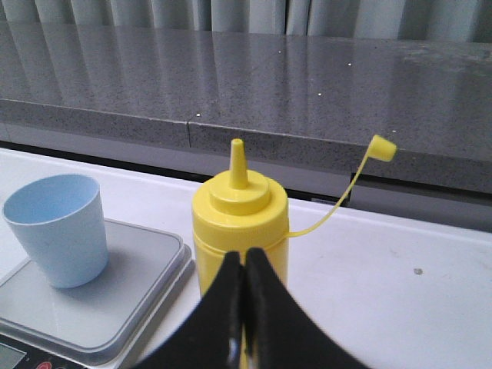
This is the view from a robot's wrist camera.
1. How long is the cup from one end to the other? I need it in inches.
3.9 in
